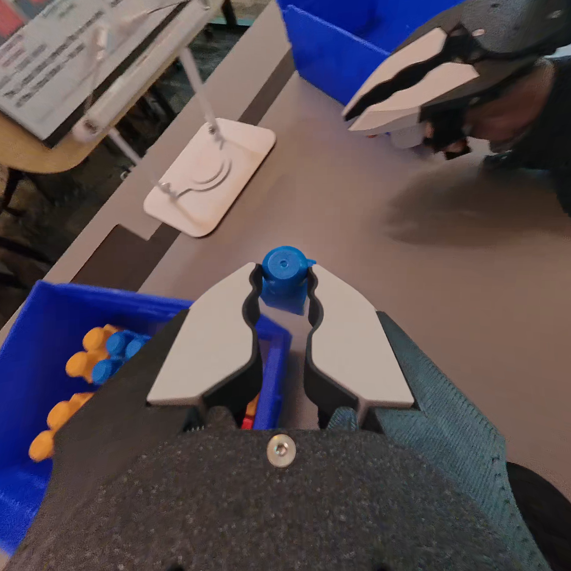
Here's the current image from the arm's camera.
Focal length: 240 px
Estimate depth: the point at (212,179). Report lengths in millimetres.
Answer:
398 millimetres.
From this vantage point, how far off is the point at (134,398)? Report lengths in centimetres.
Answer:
6.2 centimetres.
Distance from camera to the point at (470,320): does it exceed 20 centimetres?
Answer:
Yes.
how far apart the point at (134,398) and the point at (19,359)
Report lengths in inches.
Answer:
13.1 inches.
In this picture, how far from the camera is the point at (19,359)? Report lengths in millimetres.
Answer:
267 millimetres.
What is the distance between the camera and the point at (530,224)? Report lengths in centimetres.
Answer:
26.9 centimetres.
